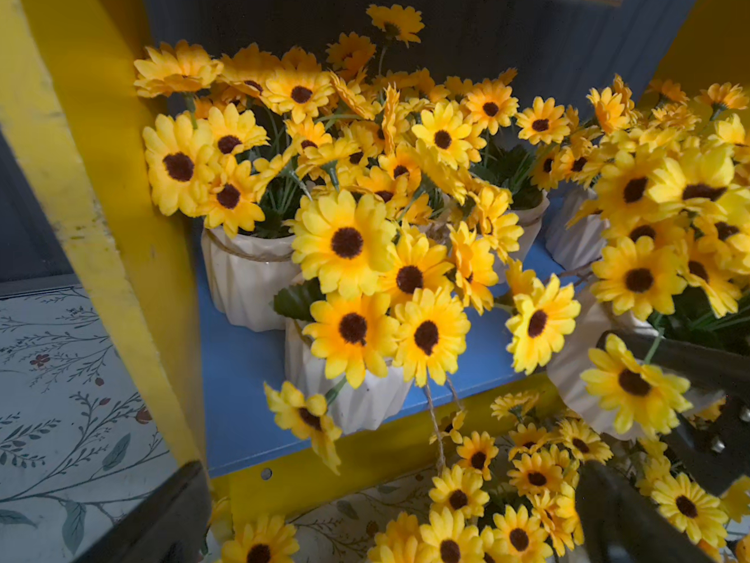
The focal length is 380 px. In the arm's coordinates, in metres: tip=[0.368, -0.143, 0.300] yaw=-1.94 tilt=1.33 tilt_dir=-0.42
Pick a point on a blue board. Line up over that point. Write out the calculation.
Blue board: pixel (248, 372)
Spot straight below the gripper: below the image
Gap right in the image ≈ -0.073 m
Gap up in the image ≈ 0.111 m
Image right, in the arm's axes = (cos(yaw), sin(yaw)) = (cos(-1.94), sin(-1.94)) = (-0.361, -0.933)
Image up, in the arm's axes = (-sin(yaw), cos(yaw)) = (0.933, -0.361)
Move = gap right × image right + gap up × image up = -0.073 × (-0.361, -0.933) + 0.111 × (0.933, -0.361) = (0.130, 0.028) m
Target = tip + move = (0.368, -0.143) + (0.130, 0.028) = (0.498, -0.115) m
Length of the move = √(0.130² + 0.028²) = 0.133 m
Lined up to begin with (within 0.02 m)? 0.133 ≥ 0.02, so no
